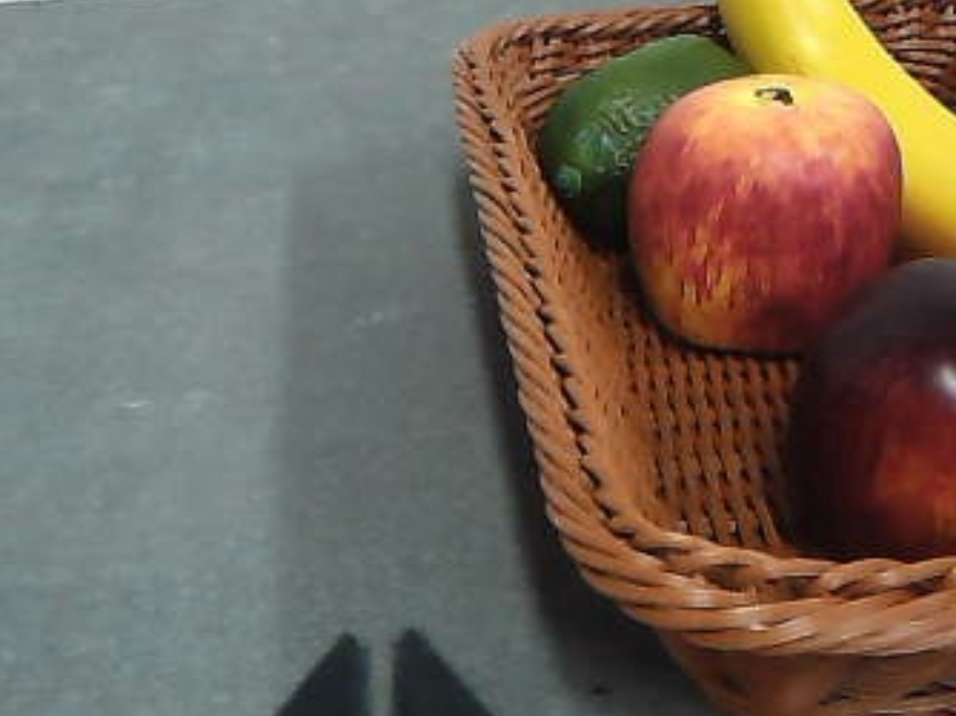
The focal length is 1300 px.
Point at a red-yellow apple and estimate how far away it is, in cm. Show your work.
Position in the image: (765, 193)
Edge pixels: (765, 75), (765, 350)
Size in the image = 350 − 75 = 275 px
Physical size ≈ 7.2 cm
Depth = focal length × physical size ÷ size in the image = 1300 × 7.2 ÷ 275 = 34.0 cm
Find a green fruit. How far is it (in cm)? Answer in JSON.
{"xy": [593, 136], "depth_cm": 38.5}
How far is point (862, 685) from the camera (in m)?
0.239
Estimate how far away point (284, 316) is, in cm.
40.8
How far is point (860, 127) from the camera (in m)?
0.327
